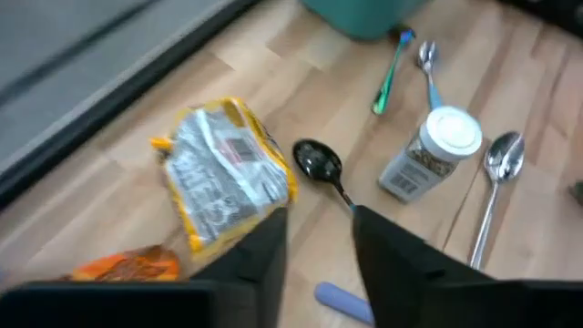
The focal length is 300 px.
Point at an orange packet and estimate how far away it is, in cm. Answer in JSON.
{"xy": [123, 265], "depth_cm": 21.1}
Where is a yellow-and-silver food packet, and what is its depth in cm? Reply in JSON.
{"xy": [229, 169], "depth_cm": 26.9}
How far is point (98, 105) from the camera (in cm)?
30.8
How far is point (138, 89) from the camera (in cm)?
32.4
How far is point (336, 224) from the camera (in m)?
0.298
